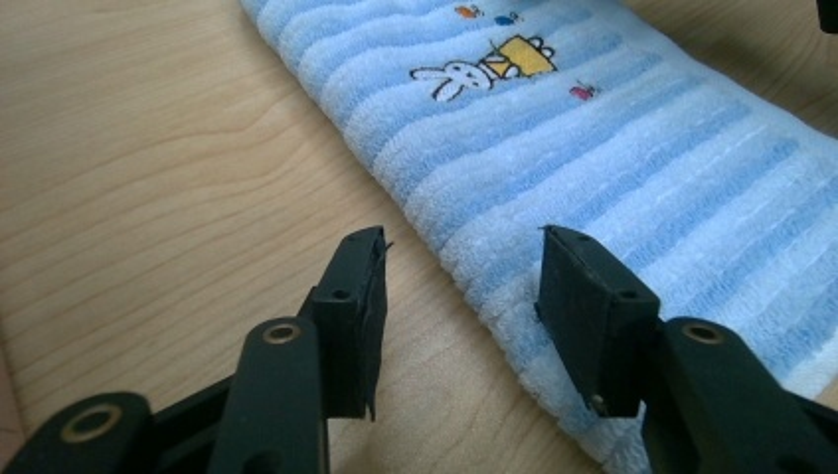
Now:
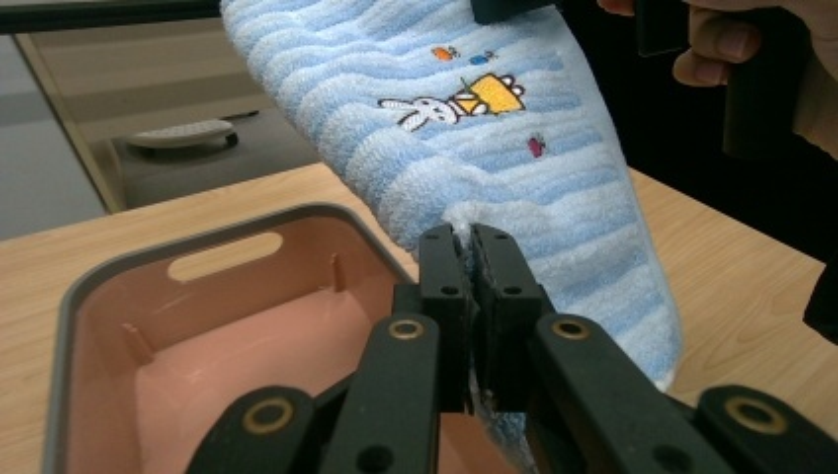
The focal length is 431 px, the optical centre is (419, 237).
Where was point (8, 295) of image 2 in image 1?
out of view
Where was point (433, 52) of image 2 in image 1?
moved
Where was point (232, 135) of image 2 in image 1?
out of view
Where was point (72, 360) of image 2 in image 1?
out of view
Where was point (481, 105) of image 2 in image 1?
moved
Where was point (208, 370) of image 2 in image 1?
out of view
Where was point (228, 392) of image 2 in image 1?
out of view
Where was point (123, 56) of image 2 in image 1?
out of view
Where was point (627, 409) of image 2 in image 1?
on the gripper
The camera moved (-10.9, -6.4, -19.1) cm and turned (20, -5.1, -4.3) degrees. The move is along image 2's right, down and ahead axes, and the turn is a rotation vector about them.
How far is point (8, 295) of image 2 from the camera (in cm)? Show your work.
Match in image 1: out of view, so can't triangulate
Estimated depth ≈ 38.1 cm
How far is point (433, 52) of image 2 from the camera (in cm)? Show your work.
Match in image 1: it moved, so can't triangulate
Estimated depth ≈ 18.0 cm
